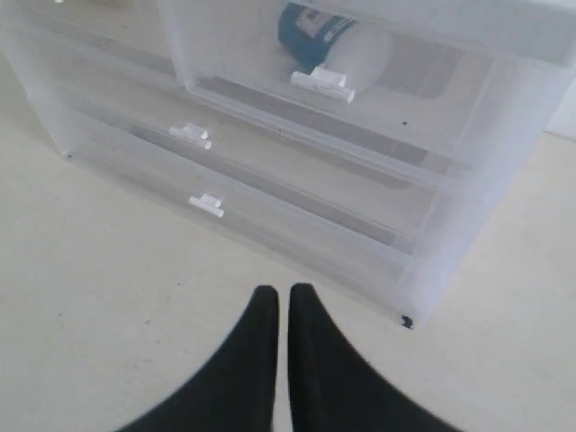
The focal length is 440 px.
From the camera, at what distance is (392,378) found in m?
0.293

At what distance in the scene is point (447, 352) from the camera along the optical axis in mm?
303

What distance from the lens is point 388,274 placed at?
29.7 centimetres

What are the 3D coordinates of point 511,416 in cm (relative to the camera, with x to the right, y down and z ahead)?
(13.9, 13.7, 27.8)

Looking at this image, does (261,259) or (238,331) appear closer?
(238,331)

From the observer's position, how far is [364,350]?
0.304 meters

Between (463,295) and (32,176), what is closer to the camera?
(463,295)

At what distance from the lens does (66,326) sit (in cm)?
31.7

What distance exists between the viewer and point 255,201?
31.9cm

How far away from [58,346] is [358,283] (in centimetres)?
21.4

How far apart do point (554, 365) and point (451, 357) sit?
6.7 centimetres

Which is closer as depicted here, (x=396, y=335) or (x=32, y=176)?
(x=396, y=335)

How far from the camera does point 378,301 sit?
327 millimetres

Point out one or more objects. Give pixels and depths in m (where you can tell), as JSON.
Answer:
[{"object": "table", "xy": [108, 297], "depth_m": 0.331}, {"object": "cabinet", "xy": [467, 180]}, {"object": "bottle", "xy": [328, 41]}]

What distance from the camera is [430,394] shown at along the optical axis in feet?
0.939

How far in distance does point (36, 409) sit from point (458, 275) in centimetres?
30.3

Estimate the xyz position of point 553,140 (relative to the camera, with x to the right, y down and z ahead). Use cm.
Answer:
(25.6, -5.3, 43.0)
